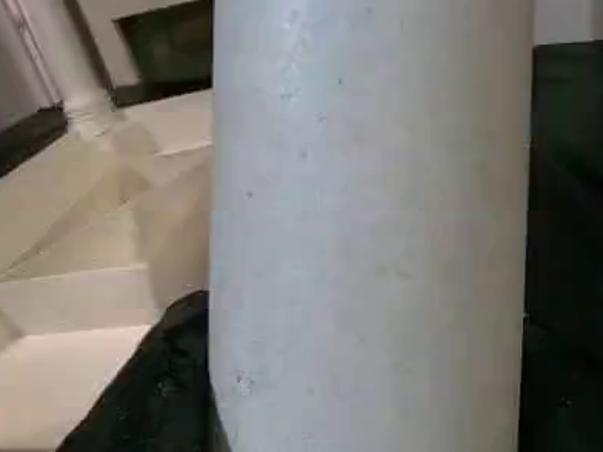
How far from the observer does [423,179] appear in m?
0.067

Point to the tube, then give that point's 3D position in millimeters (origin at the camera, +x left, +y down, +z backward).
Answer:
(371, 229), at (-8, 1, -66)

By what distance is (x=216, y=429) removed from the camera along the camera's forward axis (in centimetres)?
7.4

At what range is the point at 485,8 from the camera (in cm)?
7.0

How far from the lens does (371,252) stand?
66mm

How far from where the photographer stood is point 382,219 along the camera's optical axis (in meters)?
0.066

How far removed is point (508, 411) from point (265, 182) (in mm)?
41

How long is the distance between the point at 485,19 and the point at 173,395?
5.7 cm

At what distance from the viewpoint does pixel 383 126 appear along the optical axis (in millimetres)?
67

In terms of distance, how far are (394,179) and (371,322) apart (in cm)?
1.6

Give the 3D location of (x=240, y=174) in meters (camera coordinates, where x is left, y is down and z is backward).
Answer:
(0.007, -0.006, -0.075)

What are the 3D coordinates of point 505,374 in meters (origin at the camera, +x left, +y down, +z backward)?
(-0.025, 0.018, -0.073)

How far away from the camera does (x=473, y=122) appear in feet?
0.226

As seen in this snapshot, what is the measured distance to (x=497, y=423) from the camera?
7.2 cm
